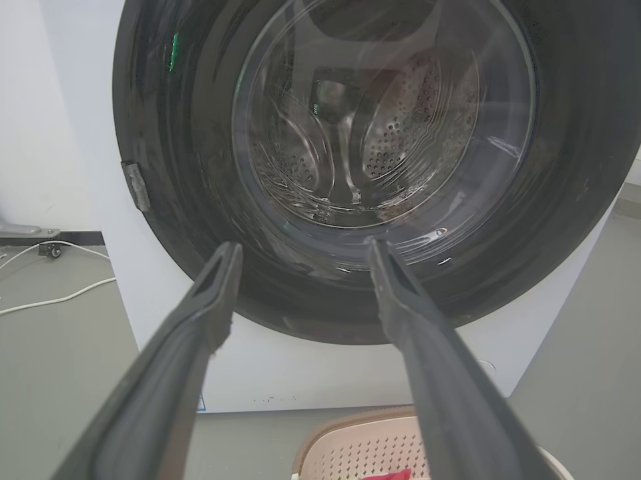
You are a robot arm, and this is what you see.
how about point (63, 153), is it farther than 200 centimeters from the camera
no
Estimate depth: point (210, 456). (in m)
Estimated at 0.520 meters.
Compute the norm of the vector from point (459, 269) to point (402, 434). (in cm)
approx 24.9 centimeters
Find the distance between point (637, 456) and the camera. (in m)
About 0.541 meters from the camera.
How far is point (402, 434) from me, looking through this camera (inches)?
Around 18.0 inches.
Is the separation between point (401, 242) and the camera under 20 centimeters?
no
